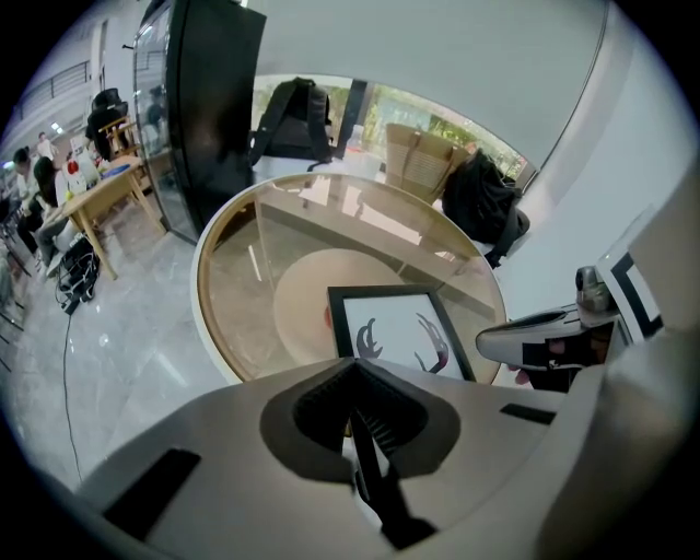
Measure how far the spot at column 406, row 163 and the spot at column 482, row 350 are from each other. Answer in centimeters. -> roughly 65.8 centimeters
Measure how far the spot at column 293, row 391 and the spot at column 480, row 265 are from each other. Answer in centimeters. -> roughly 47.8 centimeters
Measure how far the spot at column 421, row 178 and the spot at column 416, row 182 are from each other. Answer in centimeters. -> roughly 2.5 centimeters
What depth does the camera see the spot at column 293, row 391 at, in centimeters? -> That's 6.4 centimeters.
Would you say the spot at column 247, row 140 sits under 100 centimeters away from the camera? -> yep
